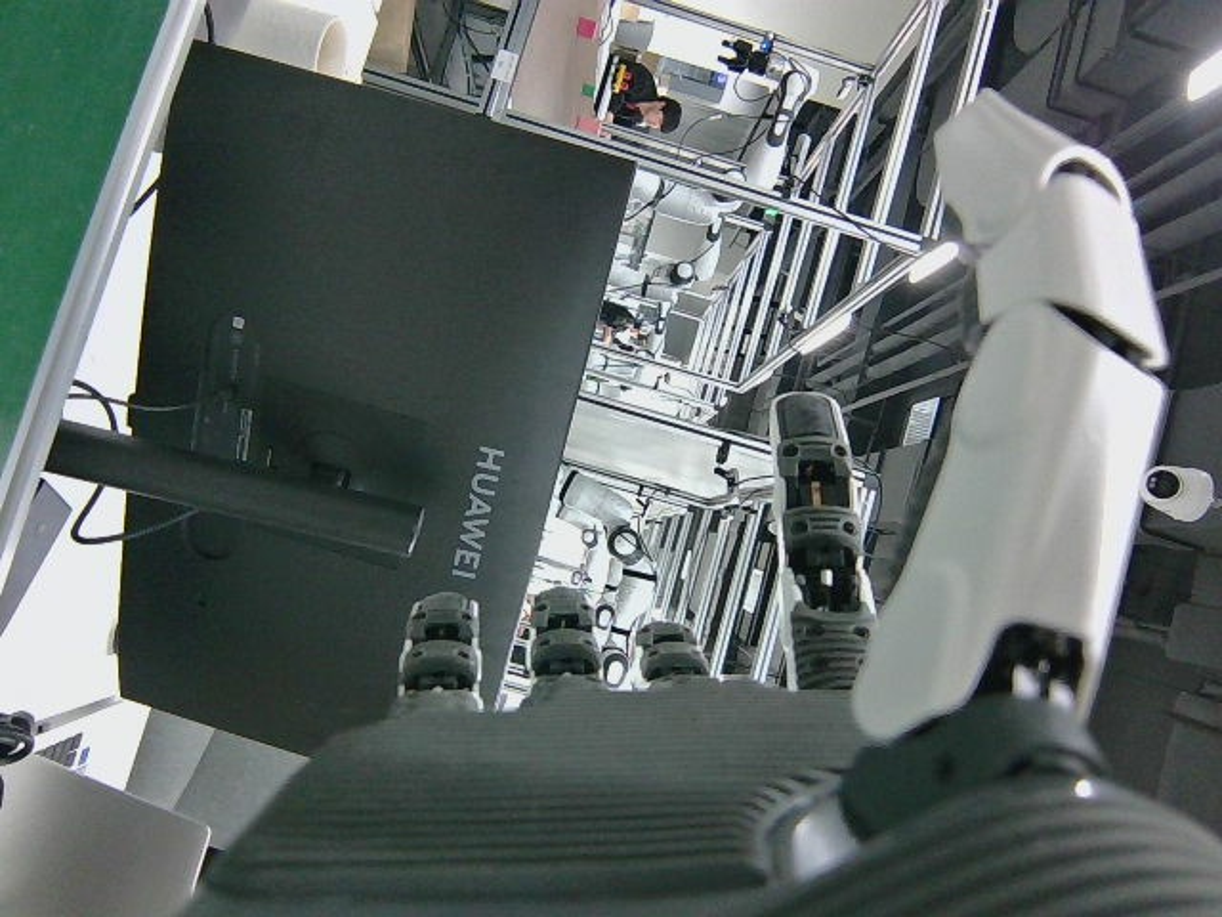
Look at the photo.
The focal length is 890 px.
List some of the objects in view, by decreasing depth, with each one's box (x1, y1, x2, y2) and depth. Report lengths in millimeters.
- black computer monitor: [118, 46, 632, 753], 610 mm
- green board: [0, 0, 179, 489], 217 mm

